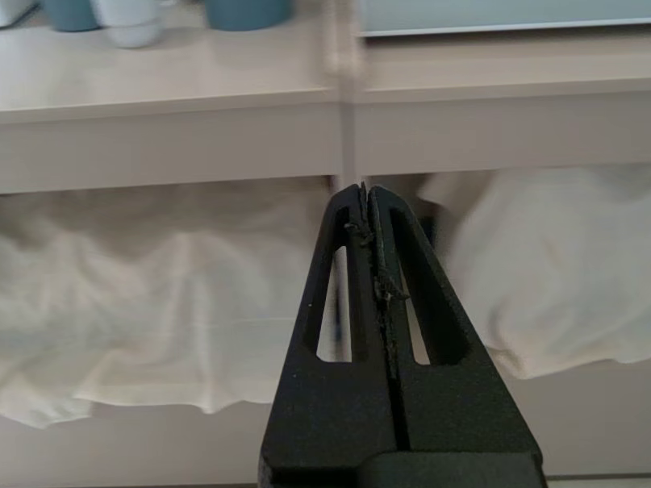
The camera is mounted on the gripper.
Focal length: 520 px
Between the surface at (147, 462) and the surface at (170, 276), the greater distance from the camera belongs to the surface at (147, 462).
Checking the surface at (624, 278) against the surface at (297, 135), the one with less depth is the surface at (297, 135).
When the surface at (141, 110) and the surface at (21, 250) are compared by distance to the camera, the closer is the surface at (141, 110).
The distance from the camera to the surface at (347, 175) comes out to 58 centimetres.
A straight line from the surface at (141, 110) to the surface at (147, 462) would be 77 centimetres long.
